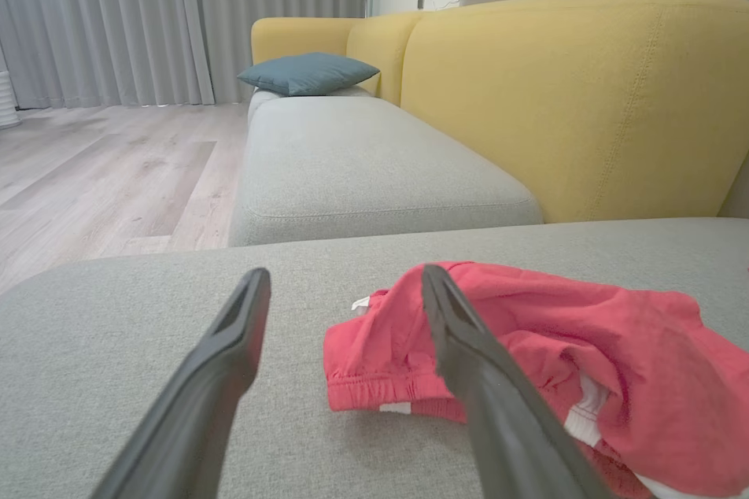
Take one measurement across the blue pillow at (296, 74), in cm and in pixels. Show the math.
Actual size ≈ 65.1 cm
Opposite edges: (238, 78), (377, 69)
Size in pixels = √((377 − 238)² + (78 − 69)²) = 139 px
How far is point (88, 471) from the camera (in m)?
0.215
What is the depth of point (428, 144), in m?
0.908
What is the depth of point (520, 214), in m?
0.684
